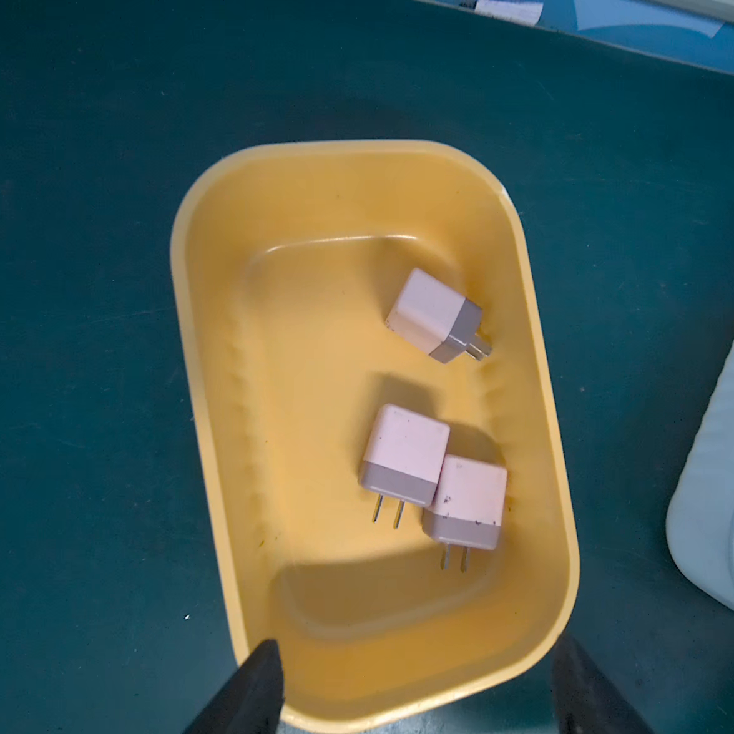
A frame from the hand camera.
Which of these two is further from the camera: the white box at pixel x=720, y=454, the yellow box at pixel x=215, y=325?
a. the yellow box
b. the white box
b

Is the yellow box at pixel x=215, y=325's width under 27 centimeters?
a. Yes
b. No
a

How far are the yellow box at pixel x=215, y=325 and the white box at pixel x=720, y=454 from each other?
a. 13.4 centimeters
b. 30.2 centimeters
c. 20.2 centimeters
b

